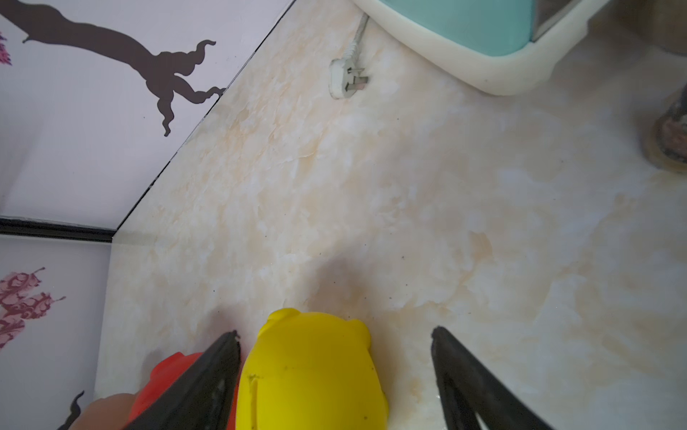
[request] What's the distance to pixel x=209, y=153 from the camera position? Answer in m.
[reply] Roughly 0.461 meters.
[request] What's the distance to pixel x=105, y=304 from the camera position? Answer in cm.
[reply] Roughly 64.4 centimeters.
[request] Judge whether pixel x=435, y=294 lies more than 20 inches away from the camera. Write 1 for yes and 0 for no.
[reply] 0
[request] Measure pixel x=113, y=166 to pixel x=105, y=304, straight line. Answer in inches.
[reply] Roughly 14.0 inches.
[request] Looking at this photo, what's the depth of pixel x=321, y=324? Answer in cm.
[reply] Roughly 18.2 centimeters.
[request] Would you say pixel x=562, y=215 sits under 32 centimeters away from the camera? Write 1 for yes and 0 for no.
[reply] 1
